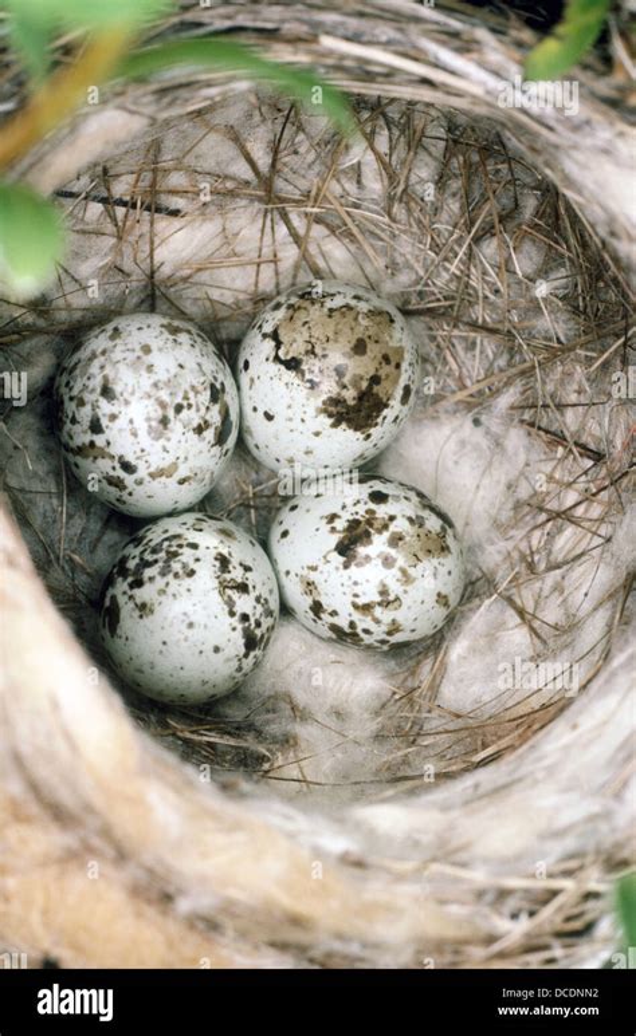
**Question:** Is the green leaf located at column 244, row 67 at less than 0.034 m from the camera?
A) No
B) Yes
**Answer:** A) No

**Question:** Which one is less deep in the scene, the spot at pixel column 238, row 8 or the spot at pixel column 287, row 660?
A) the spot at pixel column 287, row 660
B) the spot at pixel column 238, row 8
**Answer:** B) the spot at pixel column 238, row 8

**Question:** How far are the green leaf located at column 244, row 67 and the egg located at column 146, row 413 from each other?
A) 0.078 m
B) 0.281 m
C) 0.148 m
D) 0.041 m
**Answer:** D) 0.041 m

